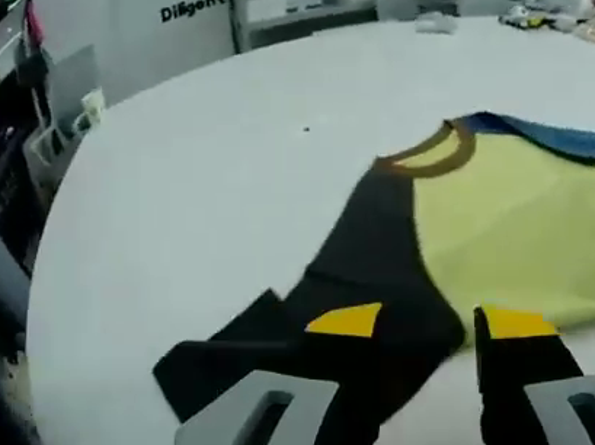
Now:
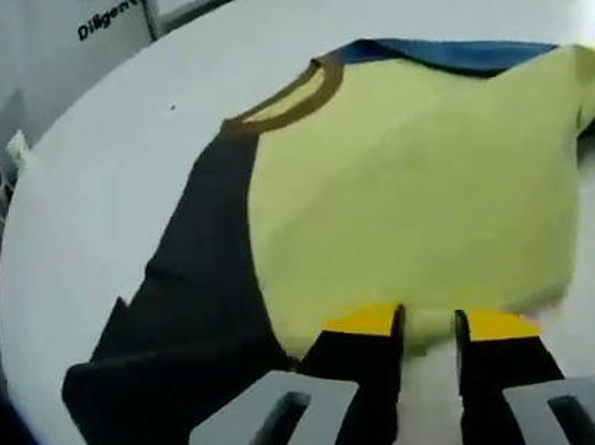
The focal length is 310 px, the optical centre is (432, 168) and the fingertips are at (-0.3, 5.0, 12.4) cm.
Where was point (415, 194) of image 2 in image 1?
[546, 245]
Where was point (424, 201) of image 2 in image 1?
[551, 250]
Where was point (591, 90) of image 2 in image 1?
out of view
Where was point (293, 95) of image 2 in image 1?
[435, 150]
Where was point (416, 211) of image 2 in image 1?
[547, 256]
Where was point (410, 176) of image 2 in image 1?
[542, 235]
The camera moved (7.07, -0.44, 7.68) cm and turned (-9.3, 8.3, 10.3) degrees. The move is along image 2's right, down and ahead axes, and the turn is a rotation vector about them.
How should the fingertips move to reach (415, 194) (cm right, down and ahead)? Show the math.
Match in image 1: (546, 245)
Lens distortion: too large to triangulate
Estimated depth ≈ 16.6 cm
Right of the camera = (x - centre x) * depth / focal length = (415 - 432) * 16.6 / 310 = -0.9 cm
Down from the camera = (y - centre y) * depth / focal length = (194 - 168) * 16.6 / 310 = 1.4 cm
Offset = (right, down, depth) - fingertips = (-0.9, 1.4, 16.6) - (-0.3, 5.0, 12.4) = (-0.6, -3.6, 4.2) cm
Between the fingers? no
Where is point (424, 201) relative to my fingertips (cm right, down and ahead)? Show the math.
Match in image 1: (551, 250)
Lens distortion: too large to triangulate
Estimated depth ≈ 16.3 cm
Right of the camera = (x - centre x) * depth / focal length = (424 - 432) * 16.3 / 310 = -0.4 cm
Down from the camera = (y - centre y) * depth / focal length = (201 - 168) * 16.3 / 310 = 1.7 cm
Offset = (right, down, depth) - fingertips = (-0.4, 1.7, 16.3) - (-0.3, 5.0, 12.4) = (-0.1, -3.3, 3.9) cm
Between the fingers? no
